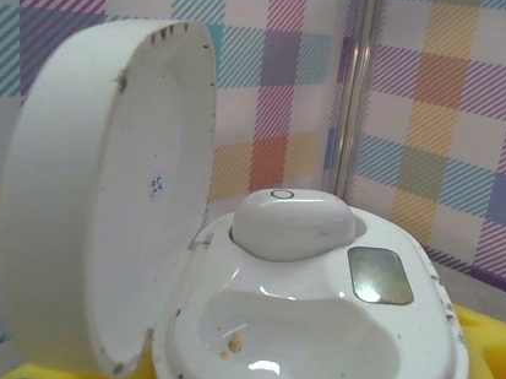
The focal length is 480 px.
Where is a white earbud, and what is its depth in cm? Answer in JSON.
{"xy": [279, 225], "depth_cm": 7.5}
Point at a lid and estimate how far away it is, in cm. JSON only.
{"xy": [94, 169], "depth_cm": 5.0}
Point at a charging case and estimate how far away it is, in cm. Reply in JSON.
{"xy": [336, 344], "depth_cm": 6.2}
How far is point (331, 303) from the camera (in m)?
0.07
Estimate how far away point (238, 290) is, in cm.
6.8
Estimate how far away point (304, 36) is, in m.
0.81
